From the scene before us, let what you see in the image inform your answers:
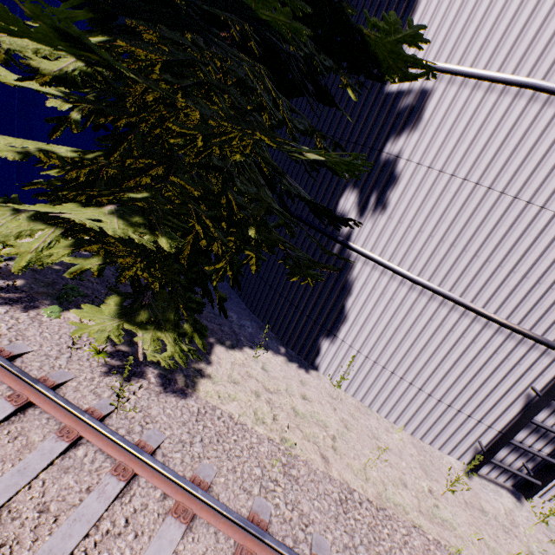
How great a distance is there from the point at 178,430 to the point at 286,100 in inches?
254

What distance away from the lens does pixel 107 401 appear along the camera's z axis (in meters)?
3.68

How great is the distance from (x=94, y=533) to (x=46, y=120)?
18.3ft

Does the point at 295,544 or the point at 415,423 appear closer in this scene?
the point at 295,544

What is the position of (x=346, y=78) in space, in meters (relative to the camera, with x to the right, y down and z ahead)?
(1.24, -3.57, 4.98)

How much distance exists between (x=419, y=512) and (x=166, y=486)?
3.70m

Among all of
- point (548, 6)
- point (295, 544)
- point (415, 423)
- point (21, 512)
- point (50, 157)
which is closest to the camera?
point (21, 512)

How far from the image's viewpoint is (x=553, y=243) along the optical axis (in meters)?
4.05

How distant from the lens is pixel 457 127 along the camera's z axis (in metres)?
4.33

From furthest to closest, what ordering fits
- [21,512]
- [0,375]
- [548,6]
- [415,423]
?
[415,423], [548,6], [0,375], [21,512]

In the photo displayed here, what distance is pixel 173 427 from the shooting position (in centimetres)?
373

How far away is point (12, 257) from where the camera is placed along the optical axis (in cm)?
566

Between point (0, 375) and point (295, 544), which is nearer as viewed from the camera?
point (295, 544)

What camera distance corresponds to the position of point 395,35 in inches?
153

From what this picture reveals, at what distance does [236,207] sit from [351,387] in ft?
14.8

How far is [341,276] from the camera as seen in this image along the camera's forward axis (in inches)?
223

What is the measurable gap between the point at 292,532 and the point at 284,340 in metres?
3.76

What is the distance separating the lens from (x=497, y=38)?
3.96 m

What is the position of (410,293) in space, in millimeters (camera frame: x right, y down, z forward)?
(2400, 289, 5004)

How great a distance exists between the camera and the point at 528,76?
384cm

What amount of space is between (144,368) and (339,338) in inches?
147

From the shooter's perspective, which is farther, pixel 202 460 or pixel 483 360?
pixel 483 360

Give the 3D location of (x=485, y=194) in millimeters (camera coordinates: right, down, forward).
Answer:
(3201, -1277, 4277)
